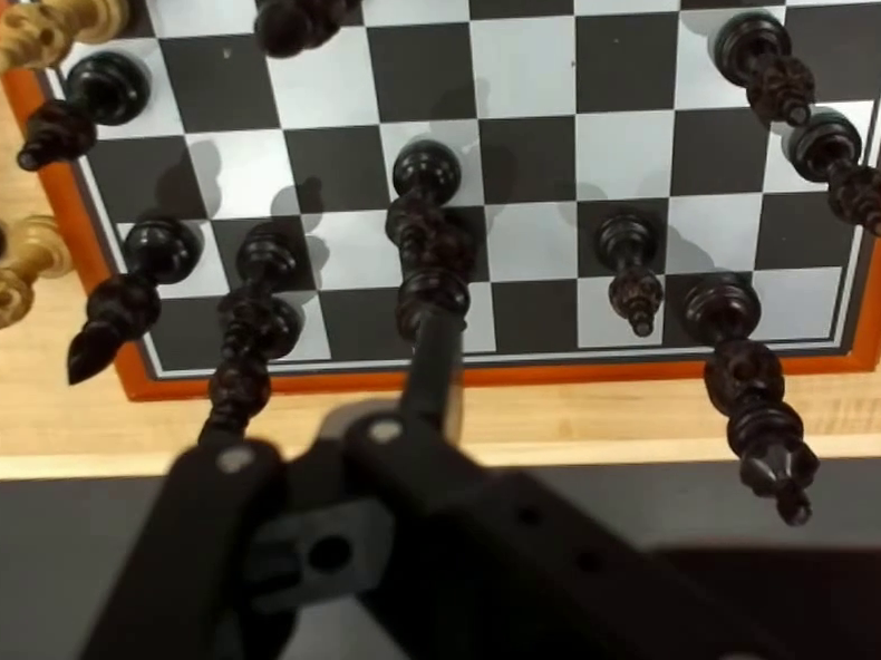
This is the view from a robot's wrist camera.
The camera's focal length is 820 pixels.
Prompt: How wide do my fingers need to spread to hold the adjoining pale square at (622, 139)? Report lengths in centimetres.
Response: 4 cm or so.

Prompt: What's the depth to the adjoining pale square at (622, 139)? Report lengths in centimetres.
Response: Its depth is about 33 cm.

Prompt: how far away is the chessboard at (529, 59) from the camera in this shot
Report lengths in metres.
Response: That's 0.32 m.

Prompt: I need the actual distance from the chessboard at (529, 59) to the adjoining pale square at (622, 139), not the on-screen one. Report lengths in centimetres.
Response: That's roughly 5 cm.

